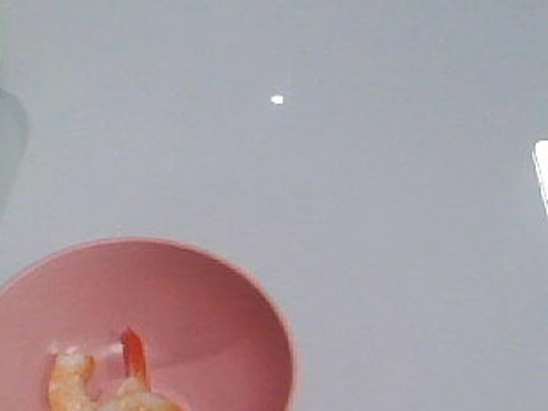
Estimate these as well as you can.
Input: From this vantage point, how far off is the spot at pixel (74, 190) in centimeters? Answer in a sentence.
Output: That's 49.8 centimeters.
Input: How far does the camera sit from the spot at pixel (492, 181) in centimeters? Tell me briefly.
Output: About 54.1 centimeters from the camera.
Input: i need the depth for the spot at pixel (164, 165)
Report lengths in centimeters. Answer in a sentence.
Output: That's 52.2 centimeters.
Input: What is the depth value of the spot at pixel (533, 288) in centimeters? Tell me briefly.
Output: About 47.8 centimeters.
